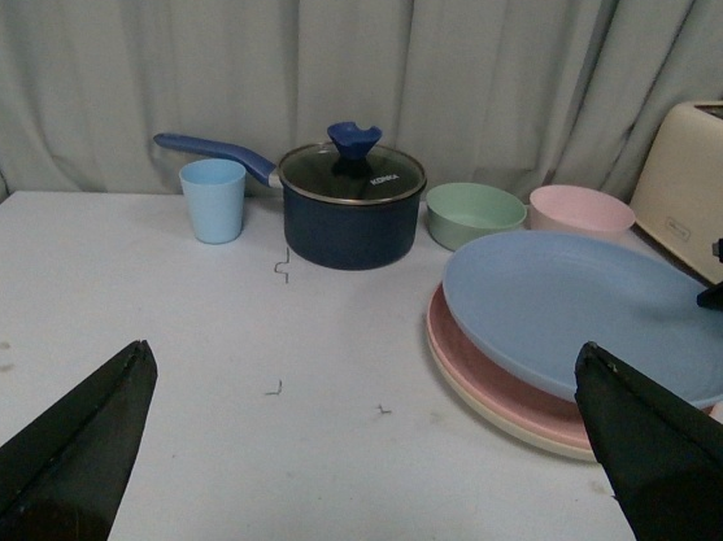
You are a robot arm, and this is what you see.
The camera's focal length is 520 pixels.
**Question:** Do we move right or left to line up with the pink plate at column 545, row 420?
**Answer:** right

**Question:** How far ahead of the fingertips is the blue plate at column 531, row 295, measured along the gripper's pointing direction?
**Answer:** 12 inches

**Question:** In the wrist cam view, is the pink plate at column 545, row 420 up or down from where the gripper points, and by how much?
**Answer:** 9 inches down

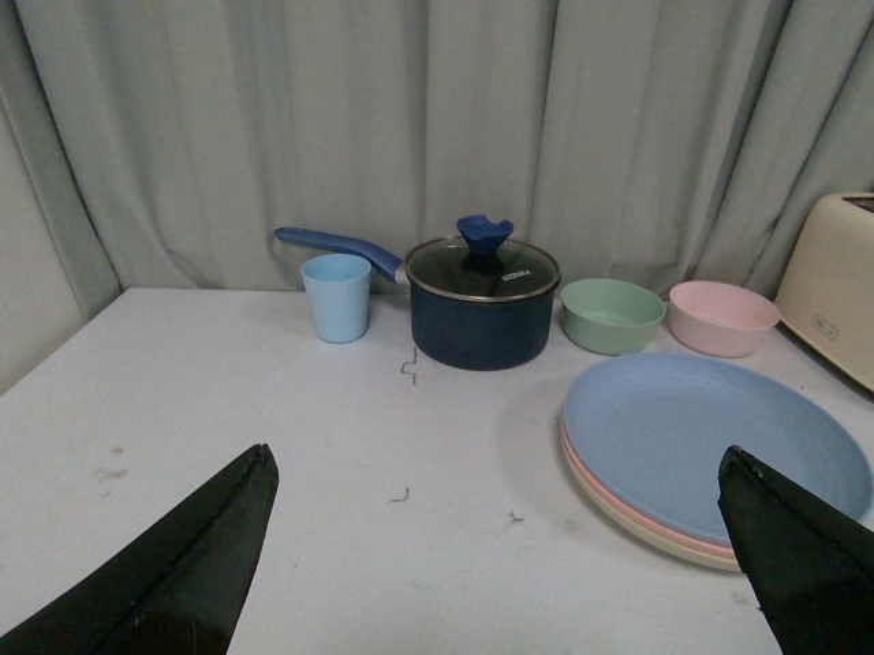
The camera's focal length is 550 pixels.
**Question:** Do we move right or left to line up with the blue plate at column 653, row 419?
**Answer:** right

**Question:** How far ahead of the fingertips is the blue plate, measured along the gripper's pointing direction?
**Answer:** 12 inches

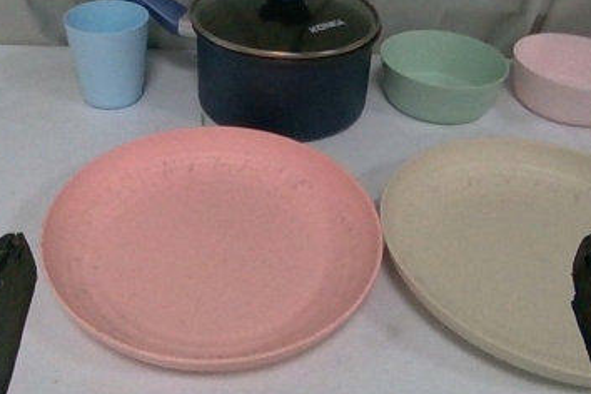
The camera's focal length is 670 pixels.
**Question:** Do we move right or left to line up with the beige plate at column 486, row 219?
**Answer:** right

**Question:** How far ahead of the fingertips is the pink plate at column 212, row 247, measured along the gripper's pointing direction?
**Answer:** 11 inches

